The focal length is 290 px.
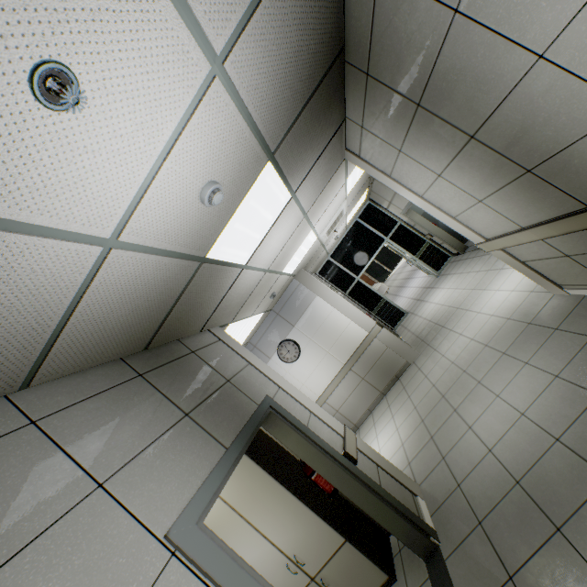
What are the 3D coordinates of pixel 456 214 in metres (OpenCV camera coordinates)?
(2.00, -0.97, 3.61)

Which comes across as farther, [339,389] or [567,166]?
[339,389]

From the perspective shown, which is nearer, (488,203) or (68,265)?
(68,265)

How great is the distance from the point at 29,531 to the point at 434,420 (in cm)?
452

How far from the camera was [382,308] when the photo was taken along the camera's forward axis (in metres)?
9.88

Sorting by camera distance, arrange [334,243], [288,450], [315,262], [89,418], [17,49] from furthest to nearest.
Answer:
[334,243] > [315,262] > [288,450] > [89,418] > [17,49]

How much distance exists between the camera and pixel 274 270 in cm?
484

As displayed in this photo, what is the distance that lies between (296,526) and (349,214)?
708 cm

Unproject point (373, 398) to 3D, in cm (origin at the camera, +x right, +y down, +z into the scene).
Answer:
(185, 242, 677)

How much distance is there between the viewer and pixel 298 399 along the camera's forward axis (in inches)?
144

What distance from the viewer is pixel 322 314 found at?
6.92 m

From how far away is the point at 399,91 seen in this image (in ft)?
7.63

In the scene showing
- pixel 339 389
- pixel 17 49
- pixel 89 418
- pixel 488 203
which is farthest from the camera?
pixel 339 389

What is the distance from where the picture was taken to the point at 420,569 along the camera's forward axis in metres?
2.85

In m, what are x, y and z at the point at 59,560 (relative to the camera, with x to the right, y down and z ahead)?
(-0.92, 1.05, 1.15)

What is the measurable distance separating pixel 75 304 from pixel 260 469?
2.58 m

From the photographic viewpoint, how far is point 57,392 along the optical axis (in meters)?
1.76

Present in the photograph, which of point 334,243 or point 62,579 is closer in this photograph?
point 62,579

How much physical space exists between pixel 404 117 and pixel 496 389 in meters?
3.25

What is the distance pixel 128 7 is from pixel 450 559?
4.20 metres

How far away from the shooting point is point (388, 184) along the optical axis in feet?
13.3

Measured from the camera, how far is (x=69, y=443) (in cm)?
155

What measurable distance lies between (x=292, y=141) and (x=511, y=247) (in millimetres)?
2852
